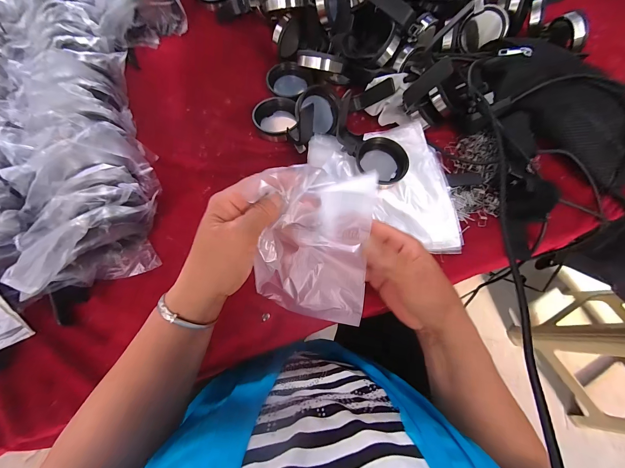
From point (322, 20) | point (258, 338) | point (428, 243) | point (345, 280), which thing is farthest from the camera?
point (322, 20)

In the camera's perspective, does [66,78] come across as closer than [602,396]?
Yes

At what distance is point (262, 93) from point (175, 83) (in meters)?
0.141

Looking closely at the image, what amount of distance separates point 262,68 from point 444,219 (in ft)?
1.270

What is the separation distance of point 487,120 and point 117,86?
0.541m

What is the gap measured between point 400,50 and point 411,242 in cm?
30.6

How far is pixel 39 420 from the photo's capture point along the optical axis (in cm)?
28.1

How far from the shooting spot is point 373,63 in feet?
1.304

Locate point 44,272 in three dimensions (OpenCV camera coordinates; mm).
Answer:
(-238, 34, 240)

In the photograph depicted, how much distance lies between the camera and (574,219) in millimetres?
369

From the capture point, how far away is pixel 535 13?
16.95 inches

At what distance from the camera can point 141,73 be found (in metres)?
0.438

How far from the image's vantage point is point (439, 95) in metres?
0.380

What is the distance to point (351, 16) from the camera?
1.355 ft

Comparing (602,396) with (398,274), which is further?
(602,396)

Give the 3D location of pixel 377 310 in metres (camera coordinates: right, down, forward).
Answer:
(0.079, 0.094, 0.332)

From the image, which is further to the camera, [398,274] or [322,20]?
[322,20]

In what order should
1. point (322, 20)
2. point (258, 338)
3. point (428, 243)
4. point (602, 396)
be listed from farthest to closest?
point (602, 396) > point (322, 20) > point (428, 243) > point (258, 338)

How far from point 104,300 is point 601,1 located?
969 mm

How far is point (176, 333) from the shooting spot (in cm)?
22.0

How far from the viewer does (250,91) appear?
1.442ft

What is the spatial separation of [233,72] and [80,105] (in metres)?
0.231

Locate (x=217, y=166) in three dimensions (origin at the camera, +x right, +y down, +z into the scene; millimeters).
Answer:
(-139, -99, 393)
